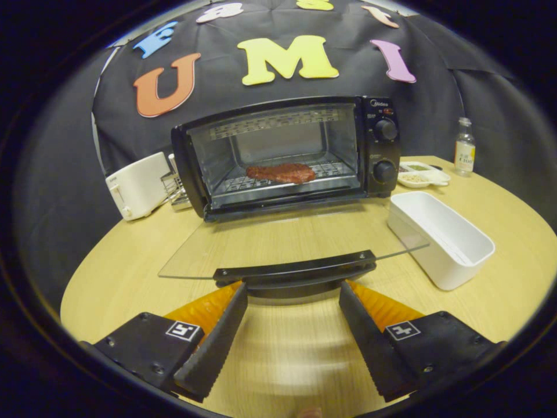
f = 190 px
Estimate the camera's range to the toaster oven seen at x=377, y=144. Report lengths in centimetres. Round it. 23 centimetres
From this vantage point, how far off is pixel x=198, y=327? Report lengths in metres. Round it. 0.07 metres
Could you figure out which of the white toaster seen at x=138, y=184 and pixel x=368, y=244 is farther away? the white toaster seen at x=138, y=184
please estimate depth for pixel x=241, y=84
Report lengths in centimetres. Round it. 48 centimetres
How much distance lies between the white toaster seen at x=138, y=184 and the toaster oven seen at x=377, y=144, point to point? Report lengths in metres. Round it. 0.54 metres
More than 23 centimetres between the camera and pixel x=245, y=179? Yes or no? yes
